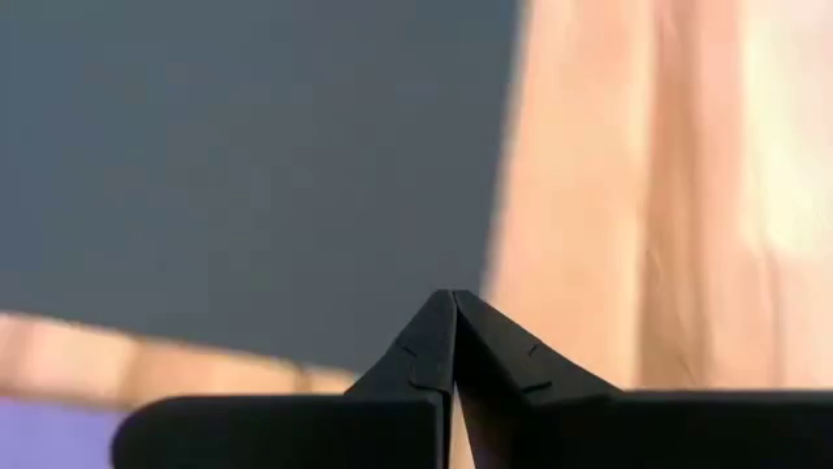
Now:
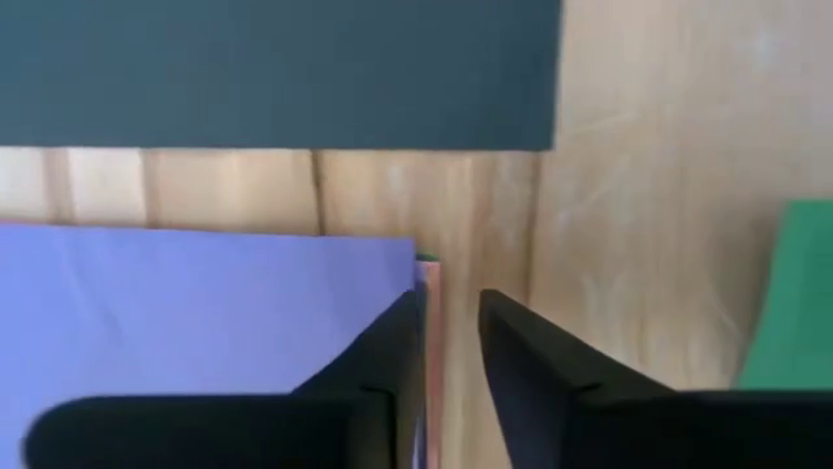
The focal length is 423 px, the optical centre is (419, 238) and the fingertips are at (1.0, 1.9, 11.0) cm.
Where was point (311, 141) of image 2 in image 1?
[295, 354]
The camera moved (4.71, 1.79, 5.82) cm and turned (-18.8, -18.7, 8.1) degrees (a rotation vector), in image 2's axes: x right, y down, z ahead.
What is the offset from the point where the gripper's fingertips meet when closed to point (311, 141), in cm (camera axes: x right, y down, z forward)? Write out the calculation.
Match in image 1: (295, 354)
Lens distortion: small
With the camera's turn undone = (295, 354) rotated by (18.8, 18.7, -8.1) degrees = (446, 216)
Shift in x = 446 - 311 = 135 px
Pixels from centre = 446 - 419 = 27 px
Depth = (focal length * move right - pixels from centre * move ahead) / shift = (423 * 4.71 - 27 * 5.82) / 135 = (1992.33 - 157.14) / 135 = 1835.19 / 135 = 13.6 cm
Right of the camera = (x - centre x) * depth / focal length = (311 - 419) * 13.6 / 423 = -3.5 cm
Down from the camera = (y - centre y) * depth / focal length = (141 - 238) * 13.6 / 423 = -3.1 cm
Offset = (right, down, depth) - fingertips = (-3.5, -3.1, 13.6) - (1.0, 1.9, 11.0) = (-4.5, -5.0, 2.6) cm
Would closing now pinch that exact spot? no
